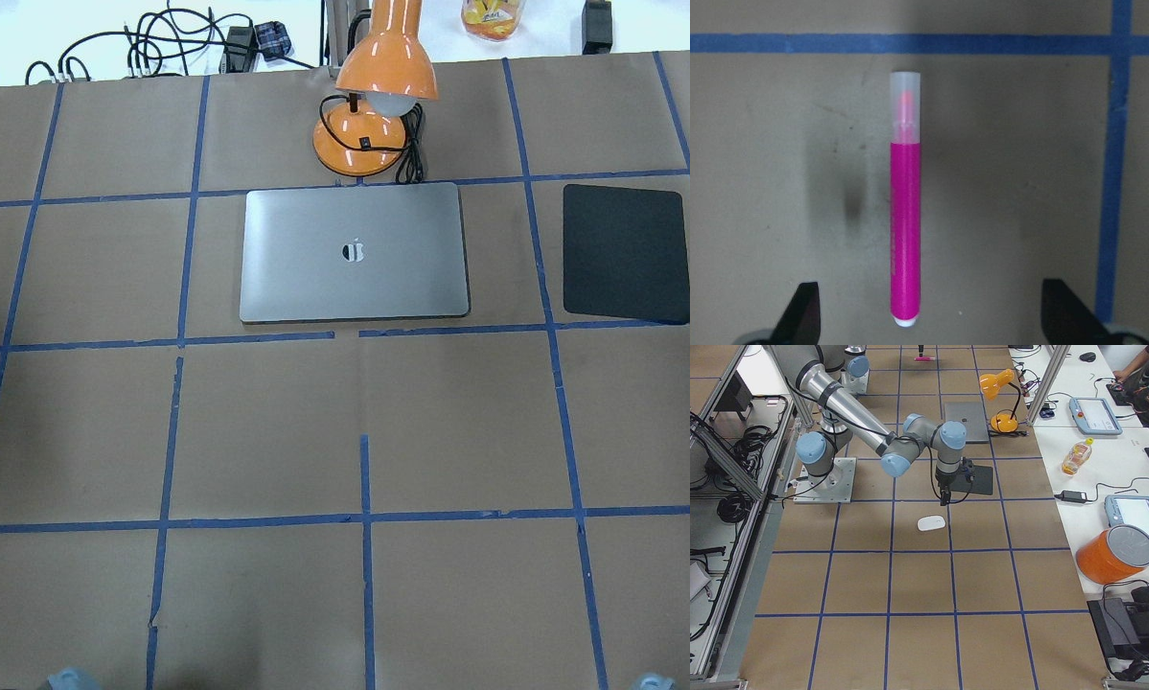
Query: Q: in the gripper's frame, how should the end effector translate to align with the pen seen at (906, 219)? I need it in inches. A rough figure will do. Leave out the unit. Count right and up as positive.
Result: +0, +1
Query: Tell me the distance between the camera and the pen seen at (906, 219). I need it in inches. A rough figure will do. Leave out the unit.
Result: 7
